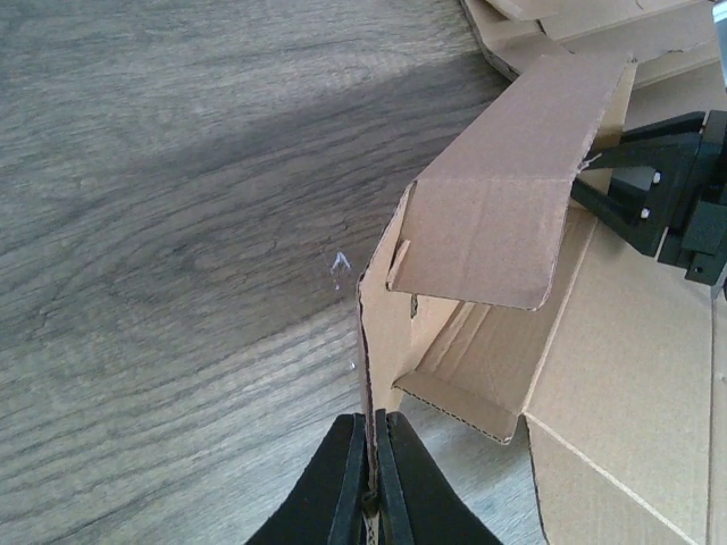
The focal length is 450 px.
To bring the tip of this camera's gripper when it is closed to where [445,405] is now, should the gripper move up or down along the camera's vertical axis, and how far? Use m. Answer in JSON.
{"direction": "down", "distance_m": 0.027}

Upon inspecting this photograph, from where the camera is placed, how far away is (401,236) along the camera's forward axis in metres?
0.14

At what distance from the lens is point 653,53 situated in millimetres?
312

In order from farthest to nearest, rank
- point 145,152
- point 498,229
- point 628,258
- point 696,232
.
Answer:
1. point 628,258
2. point 145,152
3. point 696,232
4. point 498,229

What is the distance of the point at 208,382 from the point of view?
24.3 centimetres

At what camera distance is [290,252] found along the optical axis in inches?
10.46

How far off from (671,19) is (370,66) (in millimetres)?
262

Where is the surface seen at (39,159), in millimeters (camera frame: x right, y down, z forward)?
(-179, -63, 239)

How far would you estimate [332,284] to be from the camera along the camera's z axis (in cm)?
26.9

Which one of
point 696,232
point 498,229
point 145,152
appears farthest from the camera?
point 145,152

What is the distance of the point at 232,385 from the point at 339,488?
200mm

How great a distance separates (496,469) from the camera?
0.907 feet

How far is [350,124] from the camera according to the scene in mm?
289

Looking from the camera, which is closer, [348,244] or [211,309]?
[211,309]

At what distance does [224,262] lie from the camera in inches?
10.04

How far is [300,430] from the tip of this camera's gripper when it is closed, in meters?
0.17

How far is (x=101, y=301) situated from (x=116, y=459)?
3.23 inches

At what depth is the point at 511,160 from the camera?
0.14m

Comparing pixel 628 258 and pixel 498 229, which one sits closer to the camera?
pixel 498 229

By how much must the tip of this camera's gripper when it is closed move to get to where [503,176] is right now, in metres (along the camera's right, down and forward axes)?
(0.039, -0.064, 0.035)

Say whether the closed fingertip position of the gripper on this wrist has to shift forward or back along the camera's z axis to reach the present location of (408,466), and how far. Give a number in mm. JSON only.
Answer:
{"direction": "back", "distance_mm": 29}

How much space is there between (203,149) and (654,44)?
329 mm

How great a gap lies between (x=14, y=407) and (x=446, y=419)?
0.760 ft

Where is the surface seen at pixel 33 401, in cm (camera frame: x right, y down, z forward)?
(-16.8, 6.3, 22.0)

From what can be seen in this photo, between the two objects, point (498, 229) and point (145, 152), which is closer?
point (498, 229)

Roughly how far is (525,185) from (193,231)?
192 mm

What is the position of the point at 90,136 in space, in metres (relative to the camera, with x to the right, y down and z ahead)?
(-0.156, -0.078, 0.247)
